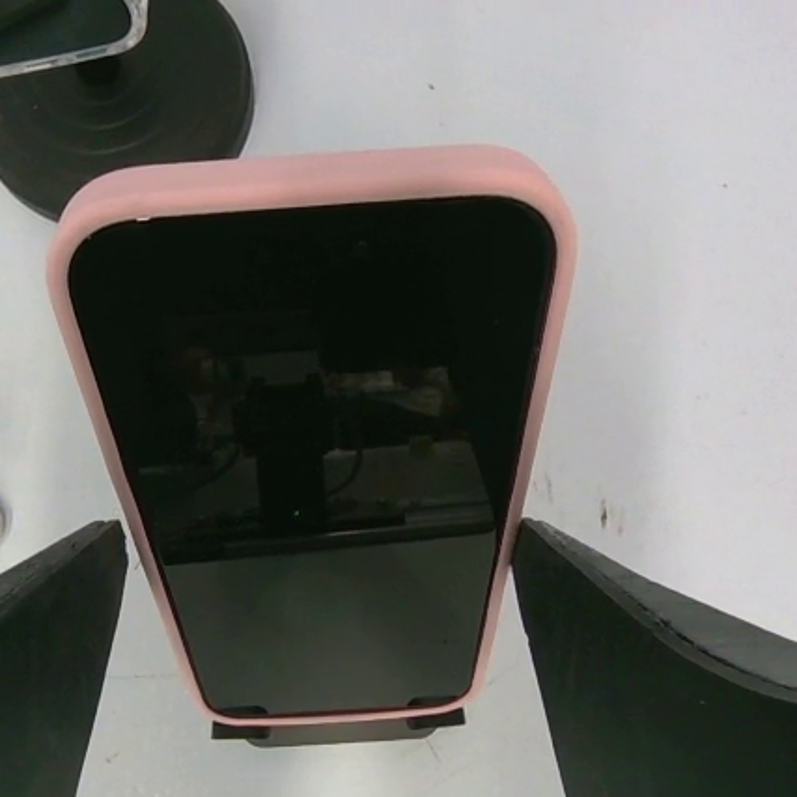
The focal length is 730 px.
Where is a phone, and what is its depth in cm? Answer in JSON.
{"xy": [310, 344], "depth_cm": 11.2}
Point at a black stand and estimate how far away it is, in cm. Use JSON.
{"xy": [170, 101], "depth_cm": 27.9}
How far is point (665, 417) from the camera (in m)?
0.27
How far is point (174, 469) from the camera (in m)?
0.13
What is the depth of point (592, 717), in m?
0.11
